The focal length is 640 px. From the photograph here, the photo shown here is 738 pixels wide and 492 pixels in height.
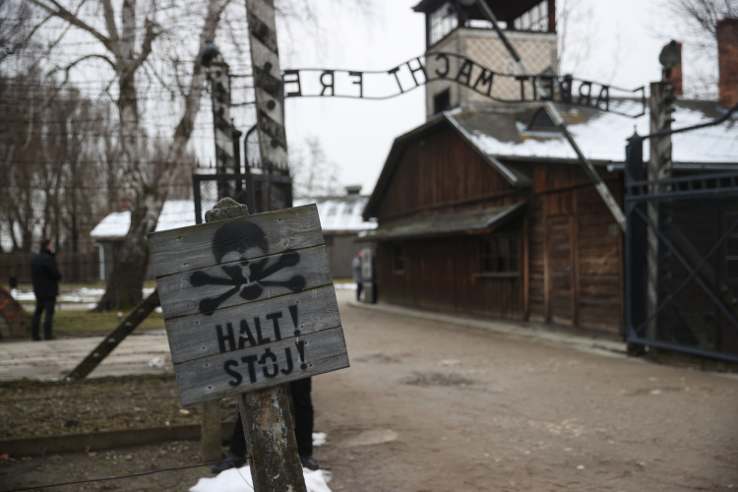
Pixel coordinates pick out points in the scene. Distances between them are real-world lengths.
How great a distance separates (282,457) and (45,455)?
3417mm

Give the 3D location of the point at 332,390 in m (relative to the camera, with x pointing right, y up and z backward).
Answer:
(-0.46, -1.80, -8.02)

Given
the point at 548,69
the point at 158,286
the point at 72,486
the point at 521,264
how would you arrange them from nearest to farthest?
the point at 158,286 → the point at 72,486 → the point at 521,264 → the point at 548,69

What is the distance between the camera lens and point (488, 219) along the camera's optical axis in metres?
14.2

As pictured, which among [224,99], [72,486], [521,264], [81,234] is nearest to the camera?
[72,486]

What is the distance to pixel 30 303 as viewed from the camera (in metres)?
21.0

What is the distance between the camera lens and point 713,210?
919cm

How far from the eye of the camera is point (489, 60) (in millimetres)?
20141

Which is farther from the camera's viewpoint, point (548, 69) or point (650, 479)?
point (548, 69)

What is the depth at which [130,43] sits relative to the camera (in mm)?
14398

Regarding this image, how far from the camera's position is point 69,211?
130ft

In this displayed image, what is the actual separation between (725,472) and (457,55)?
23.4 feet

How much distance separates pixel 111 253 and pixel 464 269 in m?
26.5

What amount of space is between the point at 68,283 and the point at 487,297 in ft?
86.5

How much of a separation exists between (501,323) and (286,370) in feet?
42.7

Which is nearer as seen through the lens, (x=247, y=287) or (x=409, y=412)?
(x=247, y=287)

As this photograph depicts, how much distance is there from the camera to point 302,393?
4688 millimetres

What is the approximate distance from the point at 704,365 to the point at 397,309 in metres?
12.4

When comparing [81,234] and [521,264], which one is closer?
[521,264]

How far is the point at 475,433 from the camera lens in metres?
5.86

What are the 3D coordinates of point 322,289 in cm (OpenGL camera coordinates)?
(-20, -18, -270)

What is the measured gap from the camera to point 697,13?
2261 centimetres

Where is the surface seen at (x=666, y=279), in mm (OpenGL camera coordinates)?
(4327, -493, -9344)
